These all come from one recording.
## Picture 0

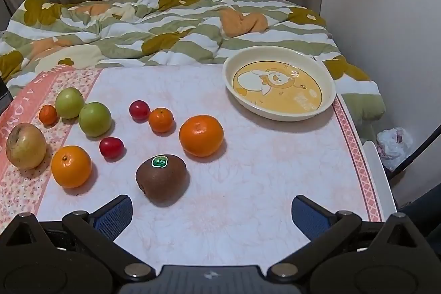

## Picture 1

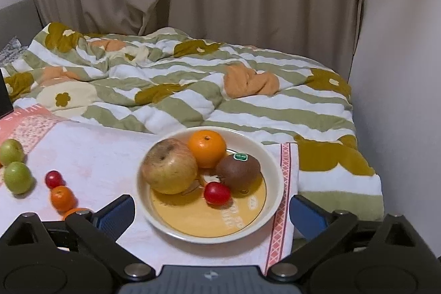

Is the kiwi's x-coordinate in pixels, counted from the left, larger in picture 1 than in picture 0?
yes
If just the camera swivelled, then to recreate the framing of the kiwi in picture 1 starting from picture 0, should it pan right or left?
left
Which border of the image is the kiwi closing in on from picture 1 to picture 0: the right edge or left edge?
left edge
